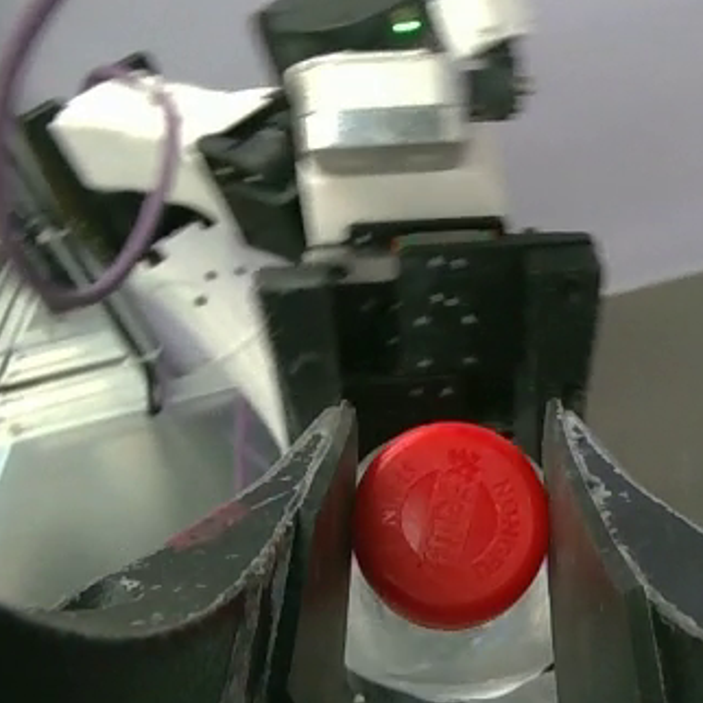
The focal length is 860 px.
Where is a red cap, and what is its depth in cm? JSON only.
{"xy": [450, 496], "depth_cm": 13.2}
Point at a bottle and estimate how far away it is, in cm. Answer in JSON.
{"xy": [446, 605], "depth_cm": 12.8}
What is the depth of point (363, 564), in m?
0.129
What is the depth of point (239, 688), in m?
0.064
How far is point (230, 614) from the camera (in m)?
0.068
